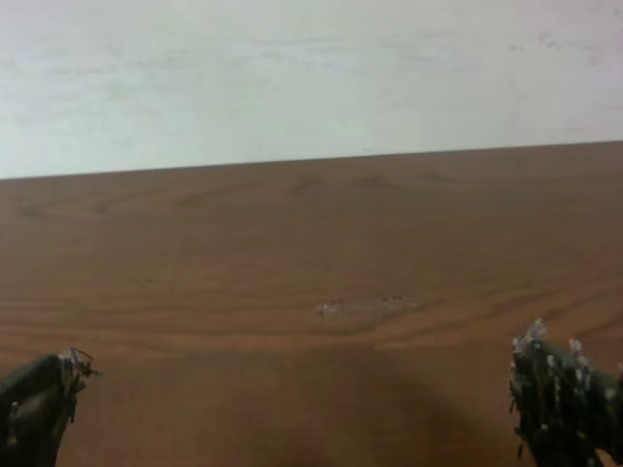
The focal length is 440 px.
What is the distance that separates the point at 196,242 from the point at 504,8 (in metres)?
0.451

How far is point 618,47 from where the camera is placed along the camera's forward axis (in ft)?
1.855

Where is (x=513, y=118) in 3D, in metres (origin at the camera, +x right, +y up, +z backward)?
(0.266, 0.153, -0.603)

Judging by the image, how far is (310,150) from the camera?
609 millimetres

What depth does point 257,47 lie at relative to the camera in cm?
53.6

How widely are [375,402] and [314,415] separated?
39 mm

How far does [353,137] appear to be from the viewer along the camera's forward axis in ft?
1.976

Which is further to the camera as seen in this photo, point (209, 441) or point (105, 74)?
point (105, 74)

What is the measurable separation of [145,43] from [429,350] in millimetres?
473

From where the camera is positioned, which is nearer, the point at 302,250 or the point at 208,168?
the point at 302,250

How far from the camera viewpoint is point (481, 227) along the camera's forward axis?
0.456m

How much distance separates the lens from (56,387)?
0.087m

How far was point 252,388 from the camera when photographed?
0.295 metres

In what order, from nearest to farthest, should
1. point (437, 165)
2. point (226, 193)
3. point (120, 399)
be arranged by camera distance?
1. point (120, 399)
2. point (226, 193)
3. point (437, 165)

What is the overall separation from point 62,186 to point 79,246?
175mm

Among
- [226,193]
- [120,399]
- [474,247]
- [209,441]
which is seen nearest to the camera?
[209,441]

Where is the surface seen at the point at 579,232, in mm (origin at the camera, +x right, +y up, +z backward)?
(258, 1, -443)

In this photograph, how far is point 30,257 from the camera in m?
0.434

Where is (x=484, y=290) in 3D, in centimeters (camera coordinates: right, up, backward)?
(14.1, -4.6, -37.3)

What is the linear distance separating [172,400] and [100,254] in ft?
0.695

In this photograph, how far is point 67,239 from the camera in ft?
1.509

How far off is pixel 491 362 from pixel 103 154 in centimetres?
53.8

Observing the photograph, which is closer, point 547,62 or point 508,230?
point 508,230
